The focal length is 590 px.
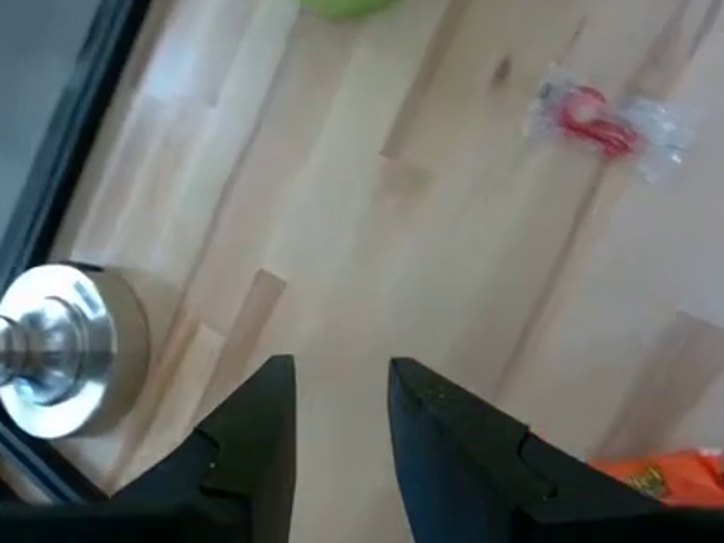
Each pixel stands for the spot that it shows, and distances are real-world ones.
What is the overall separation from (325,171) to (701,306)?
21.4 centimetres

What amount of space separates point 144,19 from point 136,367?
10.59 inches

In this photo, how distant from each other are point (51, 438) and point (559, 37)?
0.412 m

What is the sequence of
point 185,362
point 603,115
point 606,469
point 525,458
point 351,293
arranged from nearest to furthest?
point 525,458
point 606,469
point 603,115
point 351,293
point 185,362

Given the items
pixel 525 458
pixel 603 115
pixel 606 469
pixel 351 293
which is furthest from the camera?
pixel 351 293

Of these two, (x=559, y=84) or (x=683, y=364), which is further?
(x=559, y=84)

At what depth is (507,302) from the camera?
329 mm

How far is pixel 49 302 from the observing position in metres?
0.393

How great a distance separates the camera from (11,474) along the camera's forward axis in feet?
1.423

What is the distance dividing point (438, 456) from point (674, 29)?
311mm

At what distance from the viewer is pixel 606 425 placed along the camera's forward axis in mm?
306

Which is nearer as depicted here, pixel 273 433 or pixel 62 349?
pixel 273 433

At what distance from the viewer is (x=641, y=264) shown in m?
0.309

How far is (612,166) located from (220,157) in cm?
24.4

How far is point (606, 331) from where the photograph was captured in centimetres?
31.0

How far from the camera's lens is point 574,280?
31.8cm

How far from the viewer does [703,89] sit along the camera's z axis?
0.308 m

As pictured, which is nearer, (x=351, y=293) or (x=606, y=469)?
(x=606, y=469)

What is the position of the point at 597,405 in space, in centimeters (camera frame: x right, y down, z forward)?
(11.7, 6.7, 30.8)

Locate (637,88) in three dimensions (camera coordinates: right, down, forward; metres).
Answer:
(0.139, -0.093, 0.318)

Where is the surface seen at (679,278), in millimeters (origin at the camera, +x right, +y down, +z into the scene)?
(151, 4, 302)

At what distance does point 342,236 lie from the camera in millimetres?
367

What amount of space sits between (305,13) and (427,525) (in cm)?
37.2
